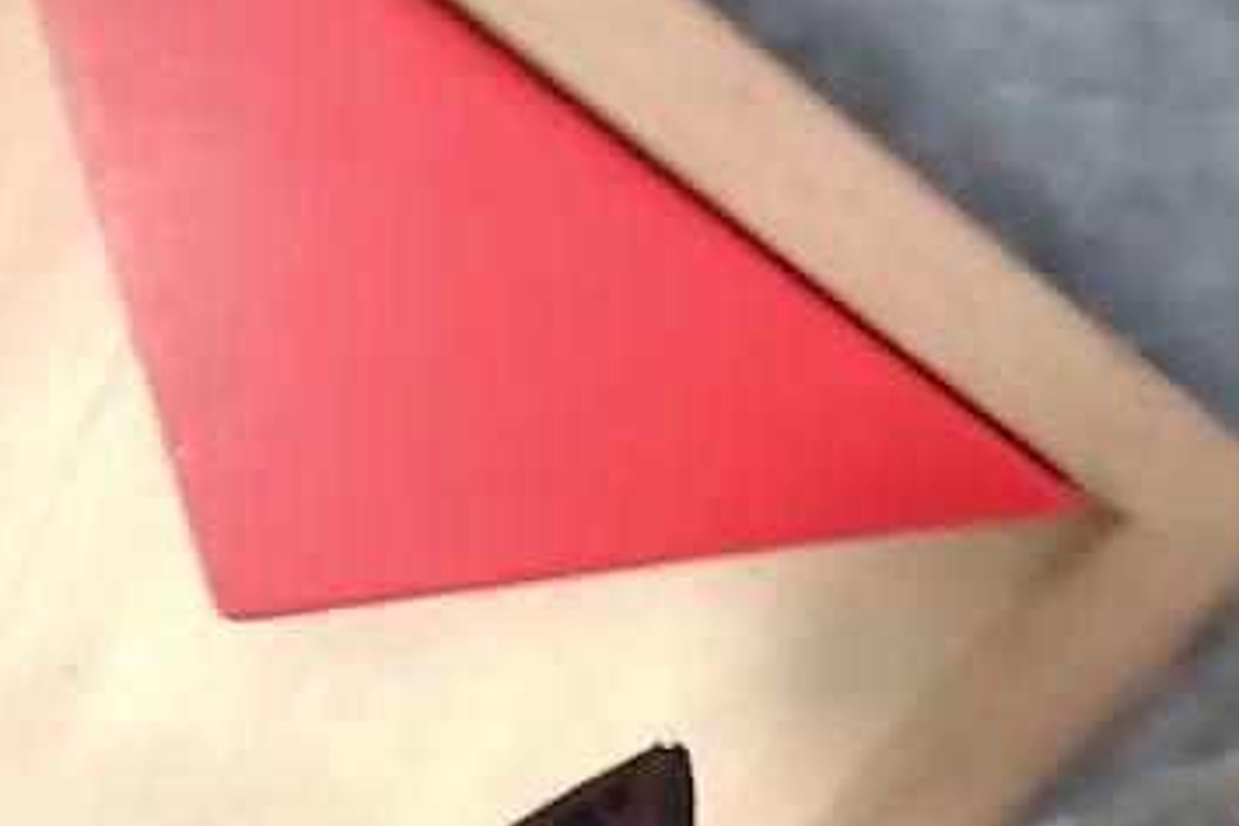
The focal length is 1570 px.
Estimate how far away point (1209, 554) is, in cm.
12.7
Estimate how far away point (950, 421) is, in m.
0.121
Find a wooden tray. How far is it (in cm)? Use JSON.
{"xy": [12, 817], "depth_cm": 14.1}
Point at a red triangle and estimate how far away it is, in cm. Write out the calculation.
Location: (463, 351)
Opposite edges: (194, 526), (538, 80)
Apparent size = √((538 - 194)² + (526 - 80)²) = 563 px
Actual size ≈ 4.4 cm
Depth = focal length · actual size / apparent size = 1570 · 4.4 / 563 = 12.3 cm
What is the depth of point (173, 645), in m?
0.136
